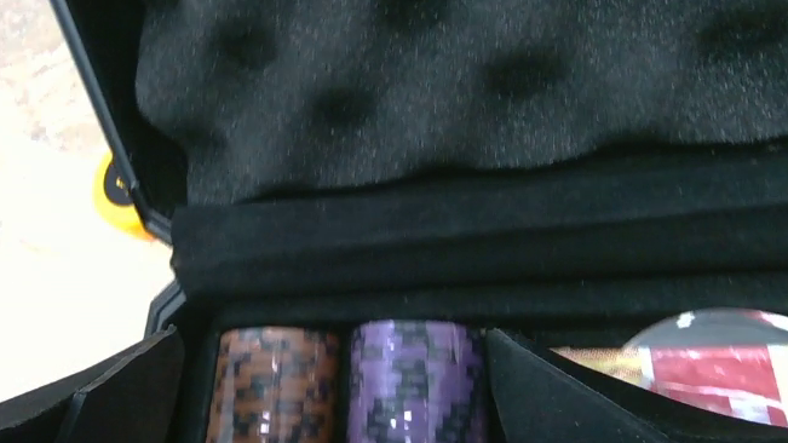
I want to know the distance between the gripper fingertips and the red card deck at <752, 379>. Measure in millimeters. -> 102
